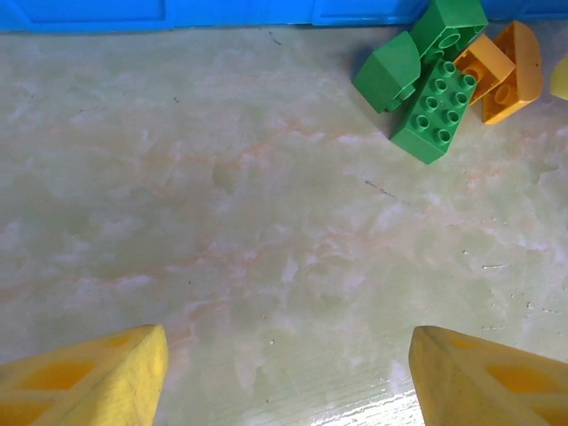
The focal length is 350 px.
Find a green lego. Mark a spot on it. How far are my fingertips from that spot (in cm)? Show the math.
Where the fingertips would meet: at (288, 321), depth ≈ 9.5 cm
Green lego: at (424, 133), depth ≈ 21.5 cm
Forward = object depth - fingertip depth = 21.5 - 9.5 = 12.0 cm
Right of the fingertips ≈ 8.6 cm
Down from the fingertips ≈ -7.9 cm
Distance = √(forward² + right² + down²) = √(12.0² + 8.6² + (-7.9)²) = 16.7 cm
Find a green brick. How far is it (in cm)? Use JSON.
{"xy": [450, 22], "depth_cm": 20.2}
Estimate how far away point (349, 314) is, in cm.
19.8
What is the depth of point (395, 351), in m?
0.199
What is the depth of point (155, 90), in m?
0.206
